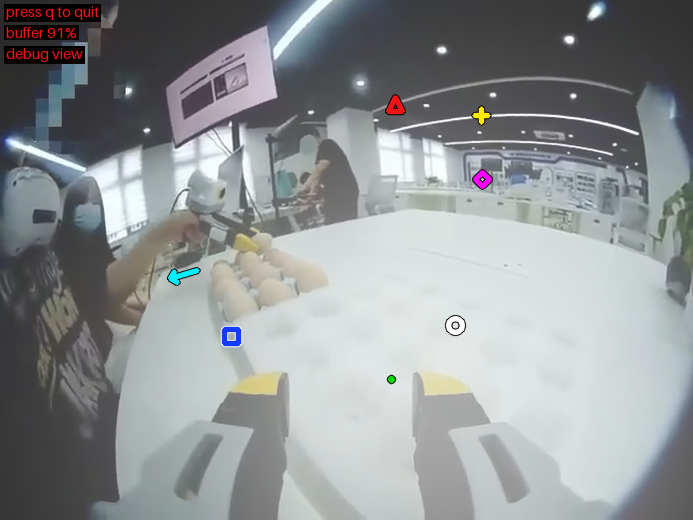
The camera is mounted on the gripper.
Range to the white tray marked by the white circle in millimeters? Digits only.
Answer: 187
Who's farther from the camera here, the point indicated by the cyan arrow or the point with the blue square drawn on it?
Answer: point indicated by the cyan arrow
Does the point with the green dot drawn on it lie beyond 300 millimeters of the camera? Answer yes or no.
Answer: no
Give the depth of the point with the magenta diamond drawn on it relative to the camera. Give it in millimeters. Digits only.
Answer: 4817
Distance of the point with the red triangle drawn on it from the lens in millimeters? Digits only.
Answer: 3749
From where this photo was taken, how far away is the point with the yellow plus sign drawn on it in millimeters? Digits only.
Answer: 3620
